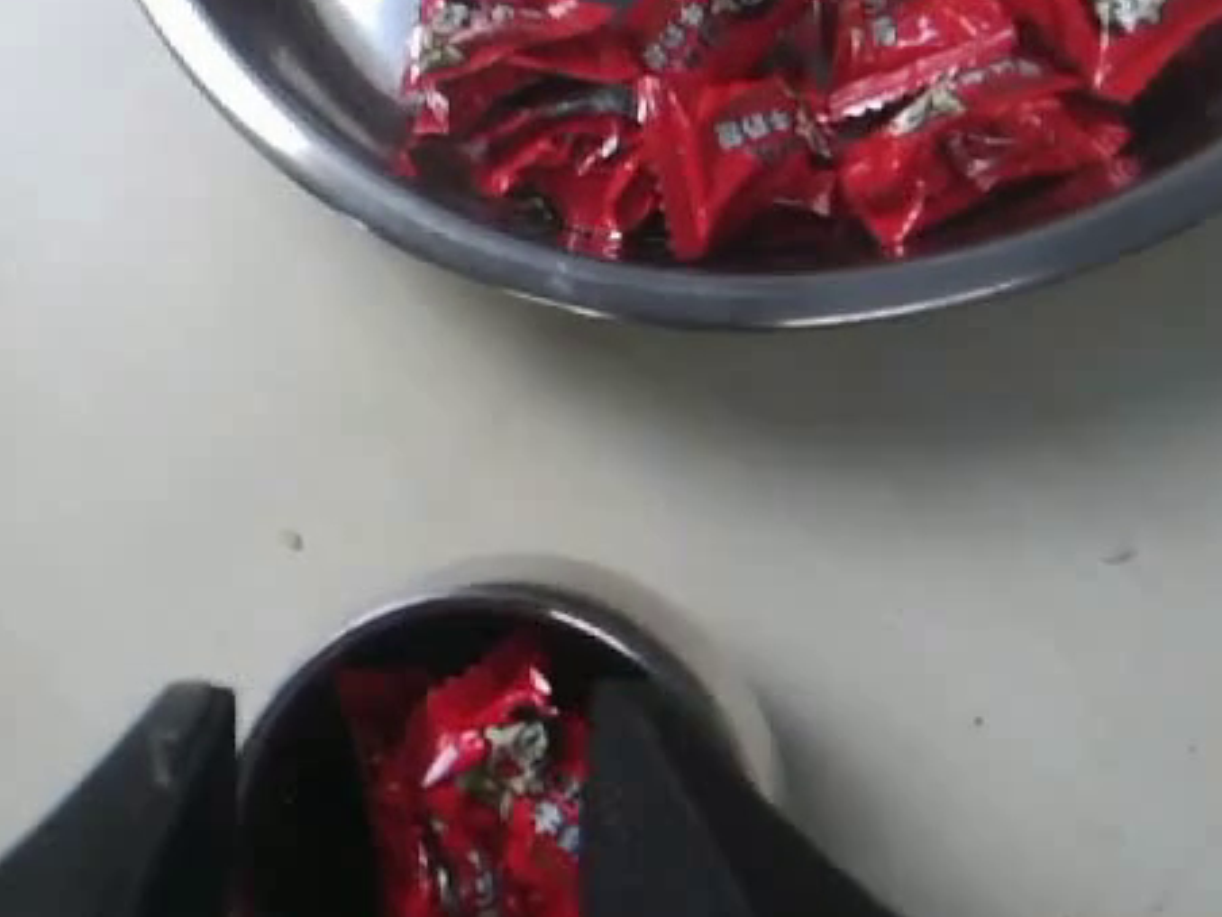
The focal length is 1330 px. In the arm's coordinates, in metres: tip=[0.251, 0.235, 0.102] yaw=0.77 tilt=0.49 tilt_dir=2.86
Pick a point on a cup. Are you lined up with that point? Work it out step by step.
Cup: at (509, 596)
Spot straight below the gripper: (505, 706)
Offset right in the image: about 0.002 m
Offset up in the image: about 0.013 m
Image right, in the arm's axes = (cos(yaw), sin(yaw)) = (cos(0.77), sin(0.77)) = (0.718, 0.696)
Image up, in the arm's axes = (-sin(yaw), cos(yaw)) = (-0.696, 0.718)
Move = offset right * image right + offset up * image up = 0.002 * (0.718, 0.696) + 0.013 * (-0.696, 0.718) = (-0.008, 0.011) m
Goal = tip + move = (0.251, 0.235) + (-0.008, 0.011) = (0.243, 0.246) m
Length of the move = sqrt((-0.008)^2 + 0.011^2) = 0.014 m
Lined up (within 0.02 m)? 0.014 < 0.02, so yes
